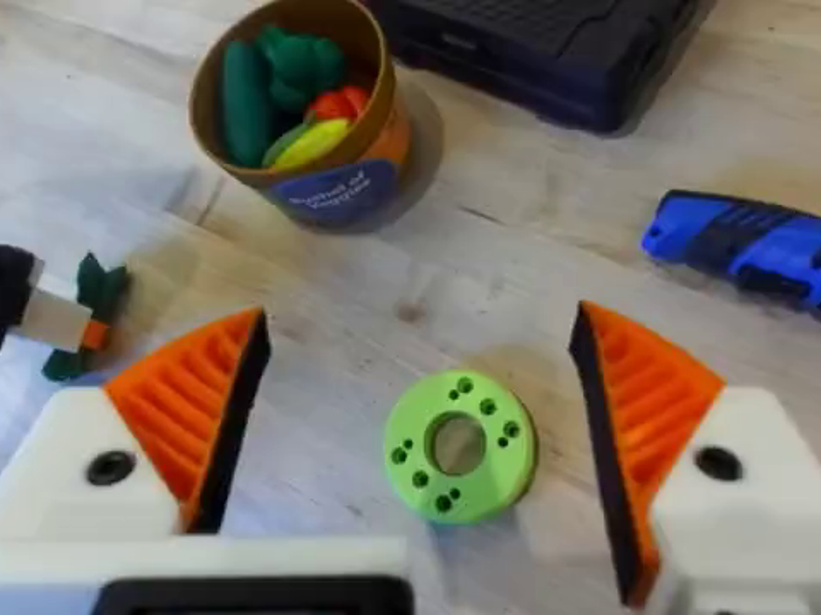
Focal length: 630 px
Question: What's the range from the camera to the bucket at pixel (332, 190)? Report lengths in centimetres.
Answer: ~40.4 cm.

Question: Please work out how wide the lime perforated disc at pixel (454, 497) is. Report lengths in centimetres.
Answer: ~8.8 cm.

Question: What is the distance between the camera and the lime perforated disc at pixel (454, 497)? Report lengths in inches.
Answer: ~14.1 in.

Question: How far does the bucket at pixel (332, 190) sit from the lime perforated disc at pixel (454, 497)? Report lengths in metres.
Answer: ~0.204 m.

